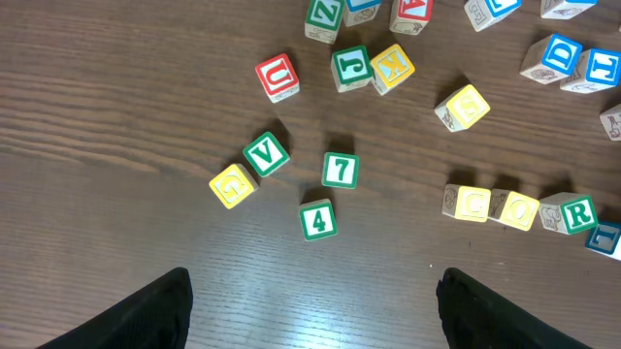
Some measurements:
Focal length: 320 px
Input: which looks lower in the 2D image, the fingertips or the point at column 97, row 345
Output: The point at column 97, row 345
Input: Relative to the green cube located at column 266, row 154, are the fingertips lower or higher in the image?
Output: Lower
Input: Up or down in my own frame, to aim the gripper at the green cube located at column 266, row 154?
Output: Down
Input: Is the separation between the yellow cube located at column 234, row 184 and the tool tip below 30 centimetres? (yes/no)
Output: Yes
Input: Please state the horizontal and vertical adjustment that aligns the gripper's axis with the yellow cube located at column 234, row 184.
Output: 6.9 centimetres left / 5.9 centimetres down
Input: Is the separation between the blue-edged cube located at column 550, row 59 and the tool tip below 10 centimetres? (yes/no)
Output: No
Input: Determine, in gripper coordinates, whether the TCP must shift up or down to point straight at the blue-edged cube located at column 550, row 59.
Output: Up
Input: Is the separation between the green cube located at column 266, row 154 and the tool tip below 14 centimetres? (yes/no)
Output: No
